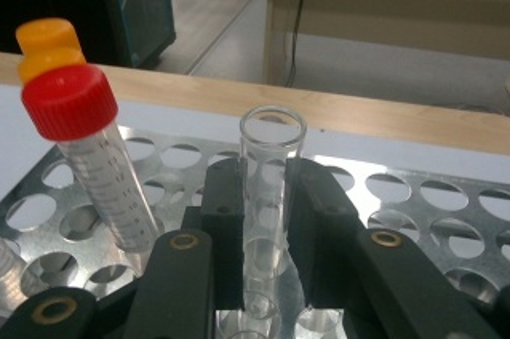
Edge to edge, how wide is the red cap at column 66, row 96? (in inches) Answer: Something like 0.8 in.
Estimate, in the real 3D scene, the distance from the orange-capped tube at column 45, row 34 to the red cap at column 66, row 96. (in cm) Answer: The distance is about 6.9 cm.
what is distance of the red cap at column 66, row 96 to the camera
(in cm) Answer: Looks like 8.1 cm.
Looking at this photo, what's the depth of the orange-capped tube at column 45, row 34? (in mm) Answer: Close to 129 mm.
